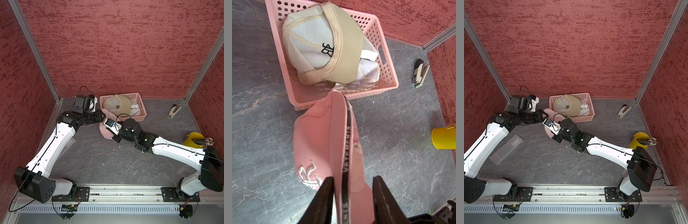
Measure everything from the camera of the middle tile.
(1) What is the two-direction offset between the gripper axis and the beige-and-white cap near (342, 38)?
Solution: 3.3 cm left / 9.8 cm up
(2) how far forward must the claw go to be level with the pink perforated plastic basket near (387, 73)
Solution: around 39.6 cm
(3) Relative to my gripper, is the pink perforated plastic basket near (387, 73) on the left or the right?
Solution: right
(4) From the tips of the fingers, how far forward along the approach axis is the beige-and-white cap near (342, 38)?
Solution: around 35.9 cm
